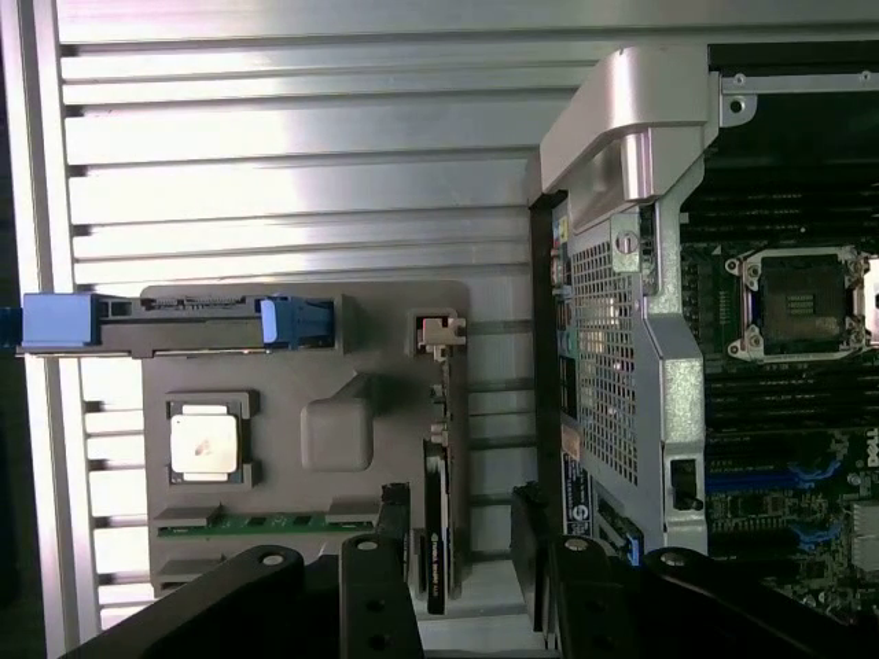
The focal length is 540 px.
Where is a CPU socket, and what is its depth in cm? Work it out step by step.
Position in the image: (806, 308)
Endpoints: (801, 249), (805, 360)
Size in the image = sqrt((805 - 801)**2 + (360 - 249)**2) = 111 px
True size ~ 7.4 cm
Distance from the camera = focal length * true size / size in the image = 540 * 7.4 / 111 = 36.0 cm
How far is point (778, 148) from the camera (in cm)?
32.0
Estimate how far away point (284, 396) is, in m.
0.363
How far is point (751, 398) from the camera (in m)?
0.358
